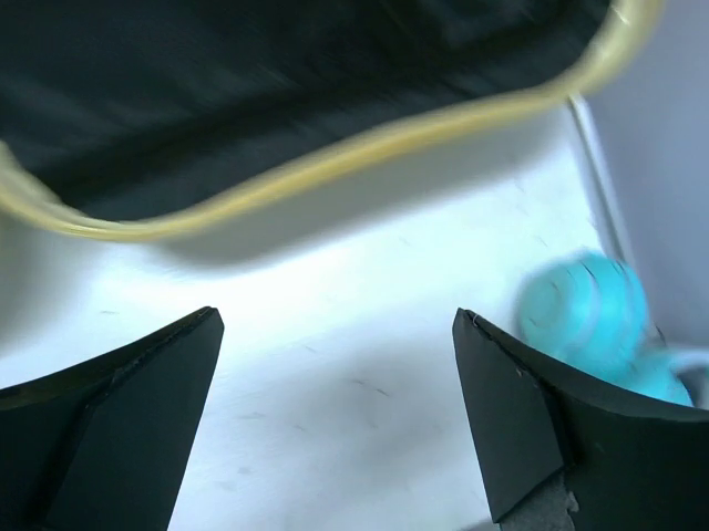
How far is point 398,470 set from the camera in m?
0.333

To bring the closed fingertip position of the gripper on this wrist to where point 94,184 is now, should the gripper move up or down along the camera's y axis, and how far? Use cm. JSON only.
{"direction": "up", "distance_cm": 6.2}

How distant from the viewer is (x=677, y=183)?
0.346 metres

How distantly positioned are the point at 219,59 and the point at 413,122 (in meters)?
0.114

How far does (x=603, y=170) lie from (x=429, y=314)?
208mm

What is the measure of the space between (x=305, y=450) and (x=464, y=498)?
0.435ft

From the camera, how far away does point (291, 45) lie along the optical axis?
0.253 metres

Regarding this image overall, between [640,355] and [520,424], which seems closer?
[520,424]

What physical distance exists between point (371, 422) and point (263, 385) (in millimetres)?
87

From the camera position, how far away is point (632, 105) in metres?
0.355

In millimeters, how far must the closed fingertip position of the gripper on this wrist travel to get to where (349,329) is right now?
182

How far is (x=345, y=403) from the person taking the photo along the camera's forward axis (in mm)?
328

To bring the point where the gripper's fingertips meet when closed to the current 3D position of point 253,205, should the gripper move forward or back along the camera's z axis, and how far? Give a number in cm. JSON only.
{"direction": "forward", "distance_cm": 6.7}

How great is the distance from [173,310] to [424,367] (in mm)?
193

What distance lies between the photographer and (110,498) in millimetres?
84

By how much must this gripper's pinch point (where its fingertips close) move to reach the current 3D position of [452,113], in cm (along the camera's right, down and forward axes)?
(6.2, -10.6, 9.5)

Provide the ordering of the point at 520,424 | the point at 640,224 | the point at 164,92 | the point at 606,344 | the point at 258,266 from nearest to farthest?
the point at 520,424 < the point at 164,92 < the point at 606,344 < the point at 258,266 < the point at 640,224

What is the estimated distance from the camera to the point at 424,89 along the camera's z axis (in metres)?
0.251

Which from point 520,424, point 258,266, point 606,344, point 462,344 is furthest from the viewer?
point 258,266

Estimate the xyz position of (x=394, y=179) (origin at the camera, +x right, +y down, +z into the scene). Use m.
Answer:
(0.031, -0.072, 0.337)

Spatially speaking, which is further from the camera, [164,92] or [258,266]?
[258,266]

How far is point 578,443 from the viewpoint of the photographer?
6.9 cm

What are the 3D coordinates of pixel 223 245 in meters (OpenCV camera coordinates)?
(-0.097, -0.020, 0.318)

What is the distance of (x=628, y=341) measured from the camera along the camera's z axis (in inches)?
11.00

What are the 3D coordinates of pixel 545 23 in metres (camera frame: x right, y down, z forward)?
(0.118, -0.154, 0.265)

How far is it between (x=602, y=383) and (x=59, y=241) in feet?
1.114
